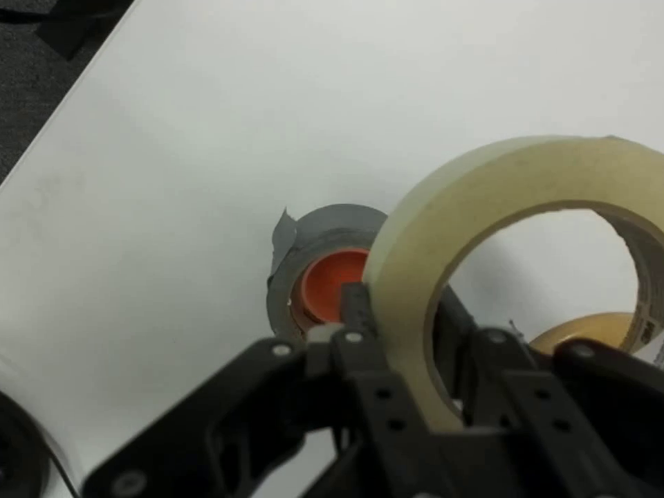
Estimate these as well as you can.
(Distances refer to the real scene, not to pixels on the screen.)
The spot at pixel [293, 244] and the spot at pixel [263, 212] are 4.4 cm apart.
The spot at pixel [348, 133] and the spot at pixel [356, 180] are 3.2 cm apart.
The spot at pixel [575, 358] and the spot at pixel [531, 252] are 25.4 cm apart.
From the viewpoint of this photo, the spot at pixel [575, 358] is 12.0 cm away.
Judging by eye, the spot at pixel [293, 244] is 30.9 cm from the camera.
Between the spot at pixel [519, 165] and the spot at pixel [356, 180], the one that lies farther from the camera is the spot at pixel [356, 180].
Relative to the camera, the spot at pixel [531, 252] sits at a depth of 36.0 cm.
